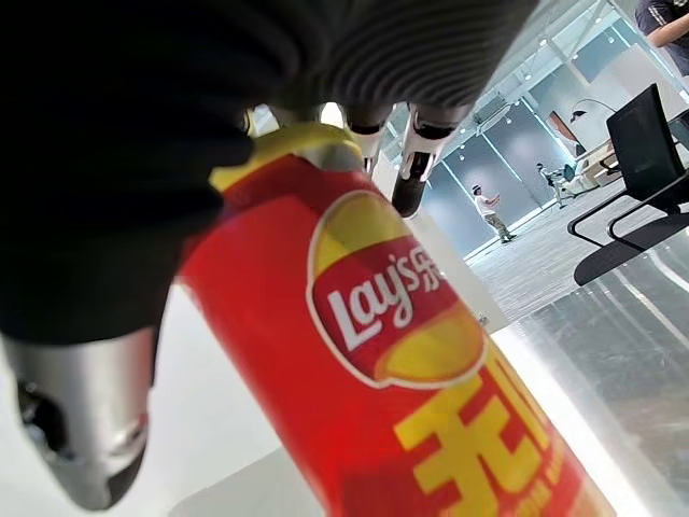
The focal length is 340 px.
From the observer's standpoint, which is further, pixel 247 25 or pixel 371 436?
pixel 371 436

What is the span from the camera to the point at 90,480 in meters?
0.061

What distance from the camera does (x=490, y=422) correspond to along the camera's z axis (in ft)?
0.244

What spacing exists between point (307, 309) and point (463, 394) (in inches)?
1.53

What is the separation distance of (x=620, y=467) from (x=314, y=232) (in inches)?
12.66

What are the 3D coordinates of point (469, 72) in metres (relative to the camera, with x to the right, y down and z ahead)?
(0.030, -0.043, 0.073)

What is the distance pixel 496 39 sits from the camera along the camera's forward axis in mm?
65

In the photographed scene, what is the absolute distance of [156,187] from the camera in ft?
0.157

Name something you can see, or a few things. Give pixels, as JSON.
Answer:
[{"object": "red can", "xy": [409, 366]}]

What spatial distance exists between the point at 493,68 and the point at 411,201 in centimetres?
8.2

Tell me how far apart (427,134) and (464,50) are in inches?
2.20

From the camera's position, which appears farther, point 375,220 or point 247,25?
point 375,220

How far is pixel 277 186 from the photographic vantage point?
82 millimetres

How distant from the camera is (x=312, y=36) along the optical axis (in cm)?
5.3

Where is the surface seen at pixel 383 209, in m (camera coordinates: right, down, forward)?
(0.014, -0.017, 0.088)

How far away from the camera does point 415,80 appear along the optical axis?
73 millimetres

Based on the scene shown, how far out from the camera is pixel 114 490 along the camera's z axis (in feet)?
0.216
